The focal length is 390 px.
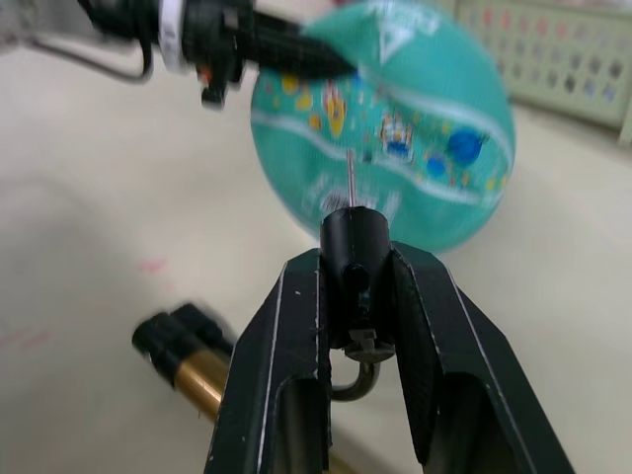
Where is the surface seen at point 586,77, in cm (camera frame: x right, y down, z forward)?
(26.1, -15.1, 37.4)

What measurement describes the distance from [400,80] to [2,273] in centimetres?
31.2

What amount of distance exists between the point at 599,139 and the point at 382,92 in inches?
11.92

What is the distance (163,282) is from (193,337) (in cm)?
6.6

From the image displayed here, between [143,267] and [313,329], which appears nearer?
[313,329]

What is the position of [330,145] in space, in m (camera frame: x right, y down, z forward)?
(0.008, -0.057, 0.256)

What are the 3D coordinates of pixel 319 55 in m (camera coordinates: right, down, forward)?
(0.001, -0.110, 0.240)

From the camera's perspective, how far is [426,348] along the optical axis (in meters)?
0.065

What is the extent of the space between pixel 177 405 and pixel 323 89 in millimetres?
214

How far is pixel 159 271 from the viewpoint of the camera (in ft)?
0.949

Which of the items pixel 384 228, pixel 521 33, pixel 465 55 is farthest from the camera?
pixel 521 33

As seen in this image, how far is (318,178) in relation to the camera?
0.251 metres

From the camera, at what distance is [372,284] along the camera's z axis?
8.3 centimetres

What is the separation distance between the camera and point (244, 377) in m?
0.061

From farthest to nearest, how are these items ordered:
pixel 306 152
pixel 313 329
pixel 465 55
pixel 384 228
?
1. pixel 306 152
2. pixel 465 55
3. pixel 384 228
4. pixel 313 329

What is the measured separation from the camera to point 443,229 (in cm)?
22.6

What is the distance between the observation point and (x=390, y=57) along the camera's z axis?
22.4 centimetres

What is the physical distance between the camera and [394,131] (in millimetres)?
242

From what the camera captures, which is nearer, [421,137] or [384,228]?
[384,228]

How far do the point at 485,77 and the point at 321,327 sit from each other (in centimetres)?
19.8

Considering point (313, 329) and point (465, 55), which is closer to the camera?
point (313, 329)

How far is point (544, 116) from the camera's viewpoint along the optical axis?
418 millimetres

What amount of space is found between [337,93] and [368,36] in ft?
0.127
